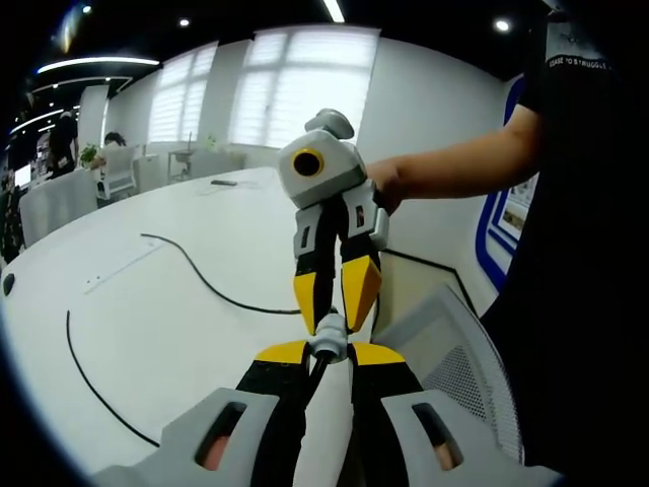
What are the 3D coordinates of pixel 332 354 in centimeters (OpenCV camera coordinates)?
(0.2, 6.0, 10.8)

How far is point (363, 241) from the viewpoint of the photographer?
15.9 cm

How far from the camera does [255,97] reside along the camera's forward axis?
2.255m

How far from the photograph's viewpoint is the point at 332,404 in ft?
0.786

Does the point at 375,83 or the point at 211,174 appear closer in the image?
the point at 211,174

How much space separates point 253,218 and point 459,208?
2.289 metres

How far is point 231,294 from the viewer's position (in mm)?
398

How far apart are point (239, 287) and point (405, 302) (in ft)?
5.605

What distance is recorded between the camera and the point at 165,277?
378mm

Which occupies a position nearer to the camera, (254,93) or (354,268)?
(354,268)

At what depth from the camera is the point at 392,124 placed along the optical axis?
200.1 cm

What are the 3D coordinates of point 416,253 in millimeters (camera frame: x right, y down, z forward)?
(1089, 93, 2506)

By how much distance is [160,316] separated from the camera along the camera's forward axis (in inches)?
11.36

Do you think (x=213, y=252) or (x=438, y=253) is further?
(x=438, y=253)

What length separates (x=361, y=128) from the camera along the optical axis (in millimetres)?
2115

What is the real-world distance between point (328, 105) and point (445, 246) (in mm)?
2206

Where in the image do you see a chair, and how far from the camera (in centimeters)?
[446,355], 23.0 centimeters

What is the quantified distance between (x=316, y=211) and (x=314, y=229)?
0.076 feet

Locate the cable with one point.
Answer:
(316,380)
